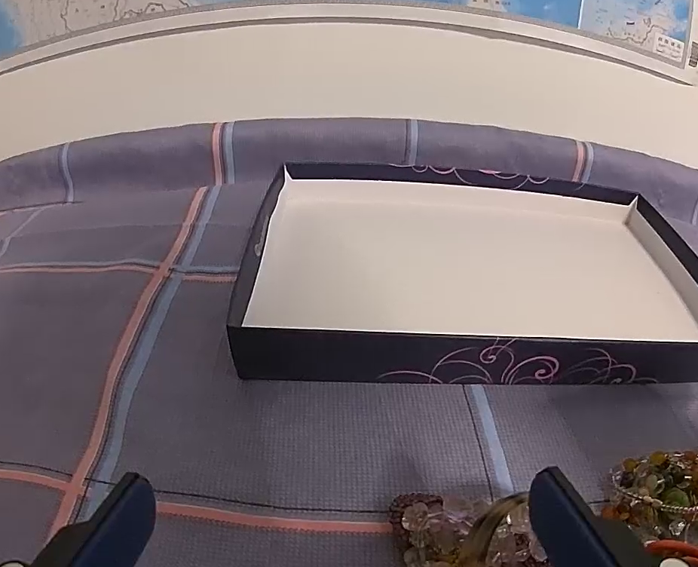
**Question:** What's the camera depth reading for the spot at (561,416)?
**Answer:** Roughly 19.1 cm

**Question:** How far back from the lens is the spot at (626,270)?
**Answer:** Roughly 29.5 cm

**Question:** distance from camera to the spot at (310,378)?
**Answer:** Roughly 20.5 cm

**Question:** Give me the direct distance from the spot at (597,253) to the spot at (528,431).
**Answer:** Roughly 18.4 cm

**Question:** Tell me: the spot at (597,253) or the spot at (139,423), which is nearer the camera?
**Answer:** The spot at (139,423)

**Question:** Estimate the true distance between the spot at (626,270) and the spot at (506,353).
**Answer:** Roughly 17.2 cm

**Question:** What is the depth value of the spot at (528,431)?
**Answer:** Roughly 18.5 cm

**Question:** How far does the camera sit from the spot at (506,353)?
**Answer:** Roughly 19.4 cm

